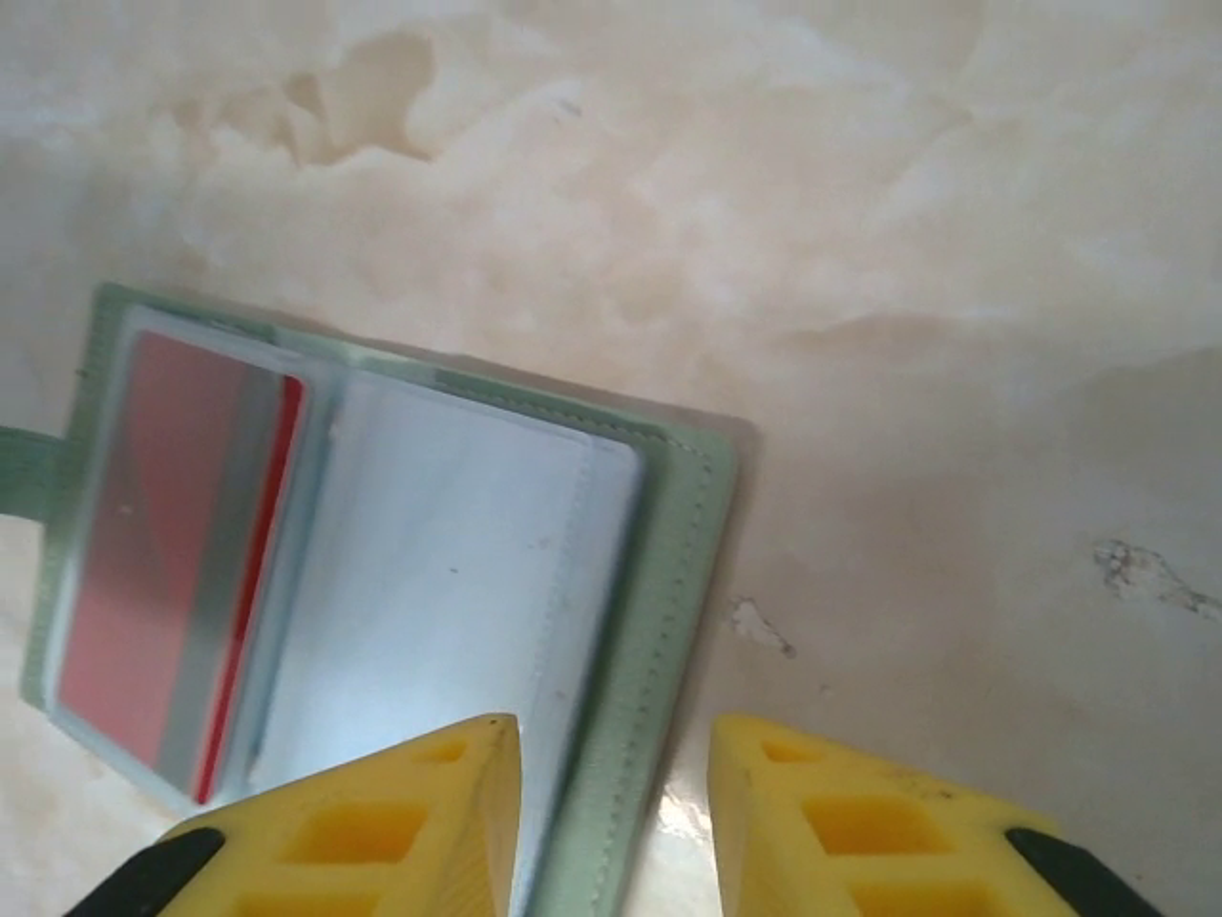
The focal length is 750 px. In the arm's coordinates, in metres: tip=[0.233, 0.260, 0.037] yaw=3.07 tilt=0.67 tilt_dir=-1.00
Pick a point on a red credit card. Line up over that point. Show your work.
Red credit card: pixel (205, 425)
Going straight down, the gripper lands at: (689, 701)
Error right in the picture ≈ -0.094 m
Error up in the picture ≈ 0.047 m
Picture right, in the arm's axes = (cos(yaw), sin(yaw)) = (cos(3.07), sin(3.07)) = (-0.997, 0.072)
Picture up, in the arm's axes = (-sin(yaw), cos(yaw)) = (-0.072, -0.997)
Move = error right × picture right + error up × picture up = -0.094 × (-0.997, 0.072) + 0.047 × (-0.072, -0.997) = (0.090, -0.054) m
New position = tip + move = (0.233, 0.260) + (0.090, -0.054) = (0.323, 0.206) m
Length of the move = √(0.090² + (-0.054)²) = 0.105 m
Already lined up (within 0.02 m)? 0.105 ≥ 0.02, so no
